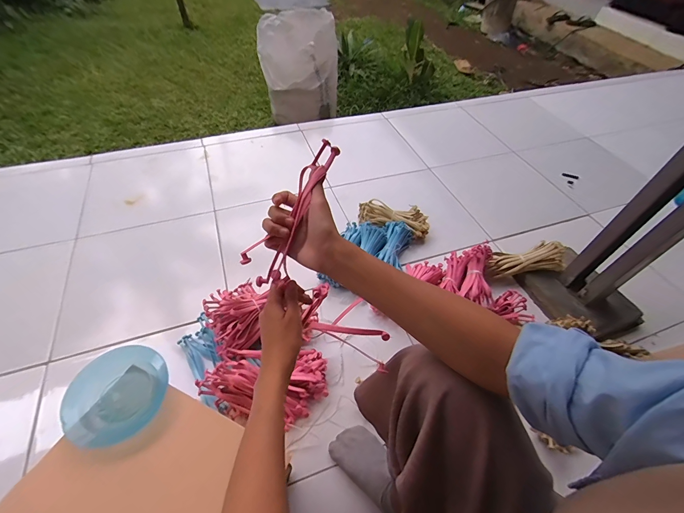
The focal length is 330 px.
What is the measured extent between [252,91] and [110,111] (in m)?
0.785

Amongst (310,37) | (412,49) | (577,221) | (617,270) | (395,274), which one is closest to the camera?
(395,274)

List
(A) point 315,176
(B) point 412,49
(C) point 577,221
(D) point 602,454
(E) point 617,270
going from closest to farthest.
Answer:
(D) point 602,454 < (A) point 315,176 < (E) point 617,270 < (C) point 577,221 < (B) point 412,49

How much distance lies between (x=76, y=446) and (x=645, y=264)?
1058 millimetres

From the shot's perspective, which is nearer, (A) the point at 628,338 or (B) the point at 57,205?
(A) the point at 628,338

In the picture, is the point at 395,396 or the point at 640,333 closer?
the point at 395,396

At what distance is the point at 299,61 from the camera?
4.569 ft

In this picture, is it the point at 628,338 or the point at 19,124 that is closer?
the point at 628,338

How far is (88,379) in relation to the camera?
0.454 metres

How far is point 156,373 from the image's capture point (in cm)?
46.9

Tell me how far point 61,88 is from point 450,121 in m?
2.204

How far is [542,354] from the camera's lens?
10.48 inches

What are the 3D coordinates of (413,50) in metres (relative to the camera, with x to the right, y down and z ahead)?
(0.403, -1.170, 1.857)

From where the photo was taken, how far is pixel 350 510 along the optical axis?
0.581 m

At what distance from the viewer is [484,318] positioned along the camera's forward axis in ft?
1.044

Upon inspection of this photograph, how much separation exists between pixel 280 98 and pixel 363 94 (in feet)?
1.954

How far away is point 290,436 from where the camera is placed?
0.641 metres

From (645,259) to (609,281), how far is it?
0.080 m

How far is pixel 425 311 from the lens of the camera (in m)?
0.335

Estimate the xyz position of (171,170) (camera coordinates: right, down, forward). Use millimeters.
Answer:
(-638, -320, 1224)

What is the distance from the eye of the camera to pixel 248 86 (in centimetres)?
206.8

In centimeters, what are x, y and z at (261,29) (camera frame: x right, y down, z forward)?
(-34.0, -95.9, 138.5)

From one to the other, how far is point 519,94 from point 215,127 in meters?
1.547
